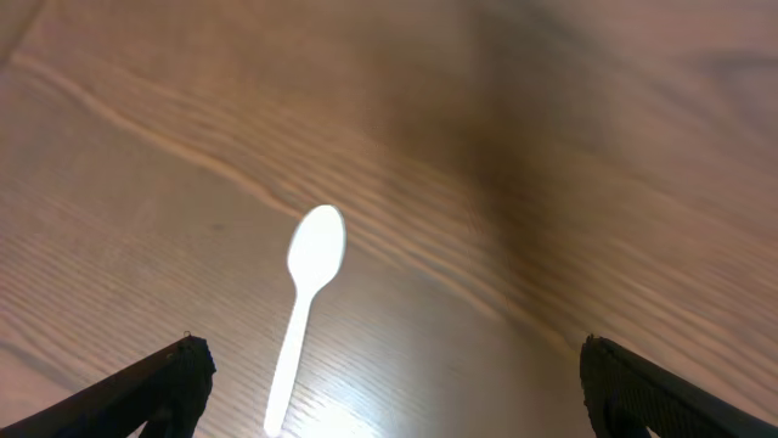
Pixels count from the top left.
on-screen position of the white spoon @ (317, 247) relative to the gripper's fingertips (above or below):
above
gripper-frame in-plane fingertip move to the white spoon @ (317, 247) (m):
left 0.055; down 0.079
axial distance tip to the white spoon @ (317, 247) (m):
0.190
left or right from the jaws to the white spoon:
left
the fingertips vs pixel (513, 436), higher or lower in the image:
higher
